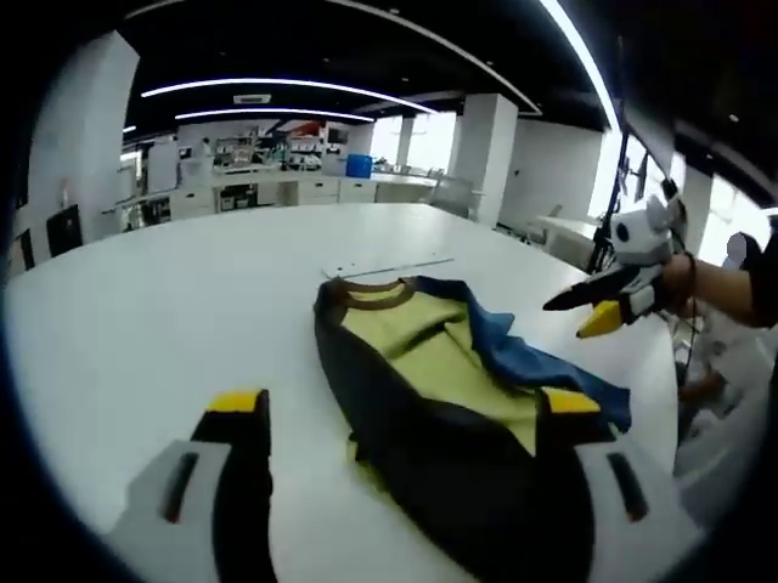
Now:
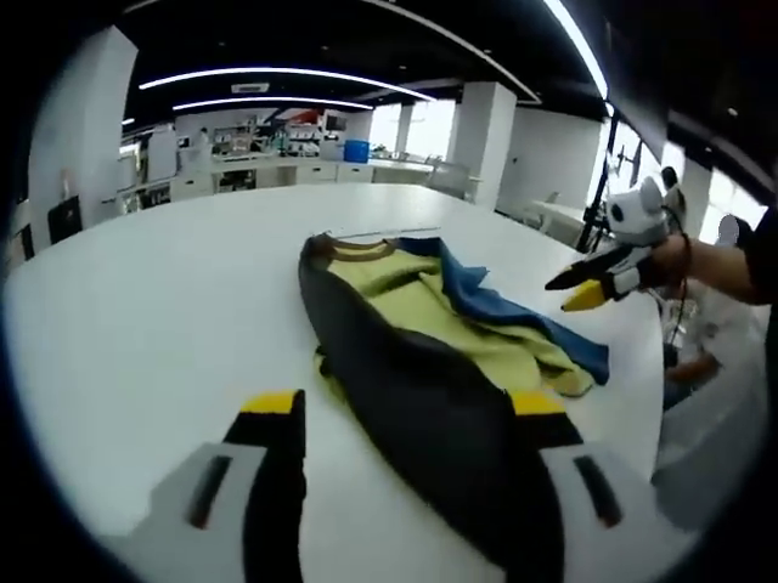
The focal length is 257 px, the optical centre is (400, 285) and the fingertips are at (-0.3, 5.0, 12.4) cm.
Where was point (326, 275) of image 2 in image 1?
[344, 334]
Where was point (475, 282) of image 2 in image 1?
[503, 332]
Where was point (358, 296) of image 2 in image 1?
[381, 361]
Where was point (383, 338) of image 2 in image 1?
[415, 414]
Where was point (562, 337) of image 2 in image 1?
[588, 383]
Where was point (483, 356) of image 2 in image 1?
[517, 422]
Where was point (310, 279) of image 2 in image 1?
[329, 341]
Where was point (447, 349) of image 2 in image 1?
[482, 419]
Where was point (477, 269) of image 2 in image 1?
[503, 315]
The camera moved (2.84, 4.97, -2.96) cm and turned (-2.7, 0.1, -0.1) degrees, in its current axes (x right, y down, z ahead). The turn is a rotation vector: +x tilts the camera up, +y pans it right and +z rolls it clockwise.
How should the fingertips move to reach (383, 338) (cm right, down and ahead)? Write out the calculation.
In image 1: (415, 414)
Lens distortion: too large to triangulate
Estimated depth ≈ 20.3 cm
Right of the camera = (x − centre x) × depth / focal length = (383 − 400) × 20.3 / 257 = -1.3 cm
Down from the camera = (y − centre y) × depth / focal length = (338 − 285) × 20.3 / 257 = 4.2 cm
From the fingertips = (right, down, depth) − fingertips = (-1.3, 4.2, 20.3) − (-0.3, 5.0, 12.4) = (-1.0, -0.8, 7.9) cm
Between the fingers? no
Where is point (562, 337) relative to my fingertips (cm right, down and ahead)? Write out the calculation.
In image 1: (588, 383)
Lens distortion: too large to triangulate
Estimated depth ≈ 27.2 cm
Right of the camera ≈ 20.4 cm
Down from the camera ≈ 6.5 cm
From the fingertips = (right, down, depth) − fingertips = (20.4, 6.5, 27.2) − (-0.3, 5.0, 12.4) = (20.7, 1.5, 14.8) cm
Between the fingers? no
